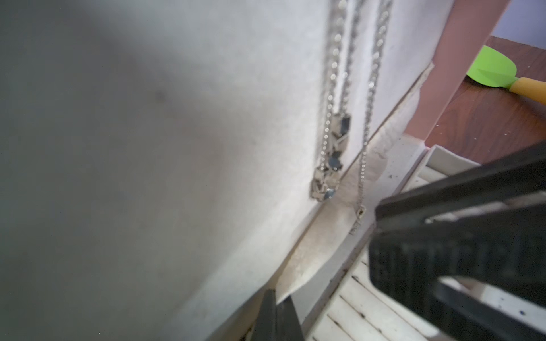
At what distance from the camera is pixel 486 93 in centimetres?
26.6

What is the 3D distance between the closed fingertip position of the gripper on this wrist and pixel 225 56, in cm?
9.5

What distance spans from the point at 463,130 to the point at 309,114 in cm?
30.4

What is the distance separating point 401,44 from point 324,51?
0.061 meters

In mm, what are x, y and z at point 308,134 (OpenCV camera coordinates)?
(11, -14, 58)

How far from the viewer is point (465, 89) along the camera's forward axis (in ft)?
0.887

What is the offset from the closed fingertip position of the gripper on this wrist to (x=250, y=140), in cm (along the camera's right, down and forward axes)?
(-0.5, -6.0, -5.0)

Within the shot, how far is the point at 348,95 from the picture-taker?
64 mm

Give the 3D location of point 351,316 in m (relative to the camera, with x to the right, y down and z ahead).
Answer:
(0.053, 0.085, 0.130)

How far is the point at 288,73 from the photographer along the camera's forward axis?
0.042 metres

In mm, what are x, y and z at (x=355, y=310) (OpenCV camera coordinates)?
(56, 82, 131)

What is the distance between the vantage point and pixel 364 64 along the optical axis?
6.4 cm

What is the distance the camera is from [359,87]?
6.9cm

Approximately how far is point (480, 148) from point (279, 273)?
0.947 feet

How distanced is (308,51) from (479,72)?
1.277ft

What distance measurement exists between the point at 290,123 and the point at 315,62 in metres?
0.014

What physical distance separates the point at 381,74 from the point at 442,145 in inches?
8.95

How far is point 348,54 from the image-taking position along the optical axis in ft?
0.176

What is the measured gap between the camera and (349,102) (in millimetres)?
69

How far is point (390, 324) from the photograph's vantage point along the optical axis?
0.422 feet
